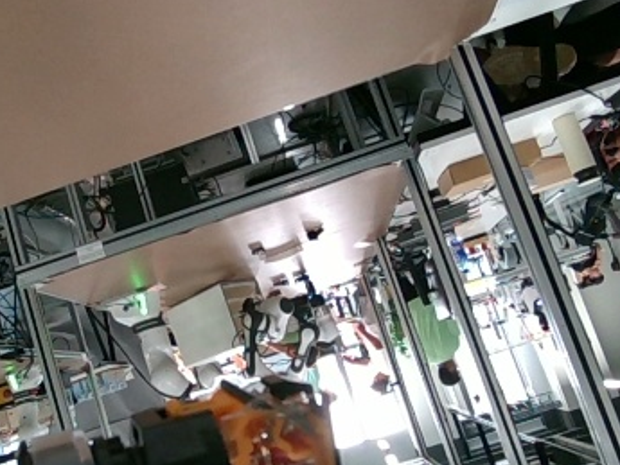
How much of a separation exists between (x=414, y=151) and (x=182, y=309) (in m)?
1.26

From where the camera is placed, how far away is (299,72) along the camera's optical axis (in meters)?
1.22

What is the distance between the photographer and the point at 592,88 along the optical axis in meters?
2.10

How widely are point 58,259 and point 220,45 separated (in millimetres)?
1174

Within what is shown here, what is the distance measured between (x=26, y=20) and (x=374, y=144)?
1.31 m

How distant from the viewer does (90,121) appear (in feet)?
3.65

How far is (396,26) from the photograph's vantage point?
1.18m

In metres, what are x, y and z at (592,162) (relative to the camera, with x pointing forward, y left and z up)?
(2.173, -0.823, 0.202)

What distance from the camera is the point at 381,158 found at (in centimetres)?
200.6

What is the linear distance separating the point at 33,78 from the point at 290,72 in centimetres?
44.7

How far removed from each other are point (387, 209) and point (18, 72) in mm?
1780

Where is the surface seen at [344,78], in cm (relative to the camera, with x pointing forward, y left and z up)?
(132.1, -5.9, 28.2)

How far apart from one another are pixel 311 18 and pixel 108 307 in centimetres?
183.5

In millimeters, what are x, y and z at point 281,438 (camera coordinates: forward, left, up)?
(245, 10, -74)

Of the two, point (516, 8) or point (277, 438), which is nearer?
point (277, 438)

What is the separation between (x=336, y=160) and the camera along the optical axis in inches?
79.38

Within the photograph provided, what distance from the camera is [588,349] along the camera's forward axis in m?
1.22

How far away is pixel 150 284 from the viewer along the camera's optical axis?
246.9 centimetres

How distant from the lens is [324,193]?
207.5 cm
